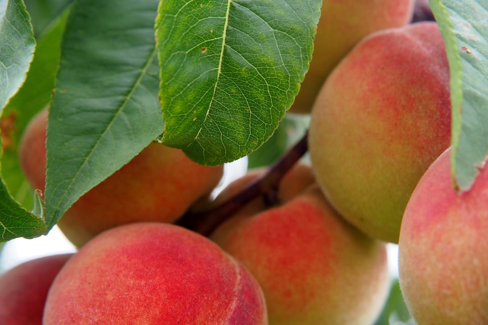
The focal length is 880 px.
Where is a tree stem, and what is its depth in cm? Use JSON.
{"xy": [246, 194], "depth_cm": 31.1}
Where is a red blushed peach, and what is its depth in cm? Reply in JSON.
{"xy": [382, 126], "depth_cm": 25.9}
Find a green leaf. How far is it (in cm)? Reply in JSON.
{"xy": [30, 108], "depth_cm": 33.0}
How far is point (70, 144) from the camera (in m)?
0.255
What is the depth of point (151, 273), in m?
0.247
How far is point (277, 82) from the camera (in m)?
0.241
